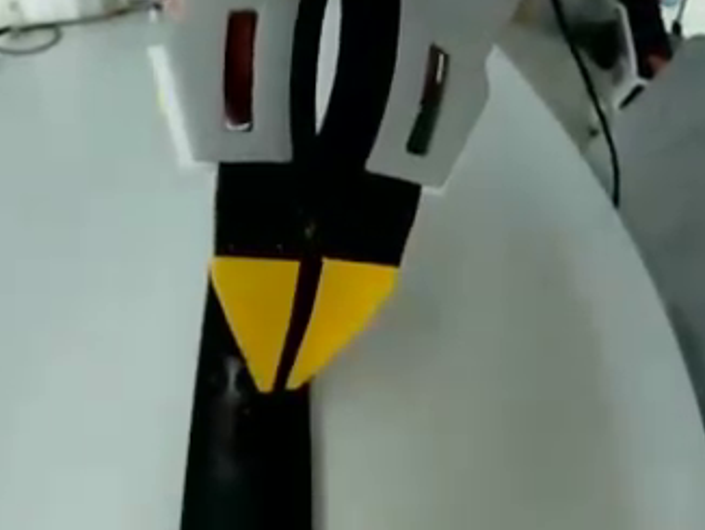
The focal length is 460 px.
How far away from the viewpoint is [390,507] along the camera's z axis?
13.3cm

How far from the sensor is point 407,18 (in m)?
0.093

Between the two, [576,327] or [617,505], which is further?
[576,327]

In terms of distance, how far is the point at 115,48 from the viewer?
1.304 feet

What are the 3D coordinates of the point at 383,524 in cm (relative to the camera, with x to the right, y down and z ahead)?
(1.3, 8.0, 12.9)

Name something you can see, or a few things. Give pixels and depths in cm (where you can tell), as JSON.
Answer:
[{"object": "cable", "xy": [584, 72]}, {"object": "long black remote", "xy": [238, 492], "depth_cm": 12.1}]

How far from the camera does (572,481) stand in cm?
14.9

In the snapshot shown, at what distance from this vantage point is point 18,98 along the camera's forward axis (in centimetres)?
31.3

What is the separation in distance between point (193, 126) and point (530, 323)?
0.168 metres

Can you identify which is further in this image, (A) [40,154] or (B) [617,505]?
(A) [40,154]

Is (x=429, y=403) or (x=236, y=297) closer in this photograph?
(x=236, y=297)

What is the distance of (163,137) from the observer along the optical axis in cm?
26.7

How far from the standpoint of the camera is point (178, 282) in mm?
184

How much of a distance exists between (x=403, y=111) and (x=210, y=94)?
0.043 metres

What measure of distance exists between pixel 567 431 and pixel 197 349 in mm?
151

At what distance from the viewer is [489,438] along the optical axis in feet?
0.515

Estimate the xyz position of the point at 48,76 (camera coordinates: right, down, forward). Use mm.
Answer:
(-274, -195, 345)

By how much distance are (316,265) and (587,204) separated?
0.808 feet
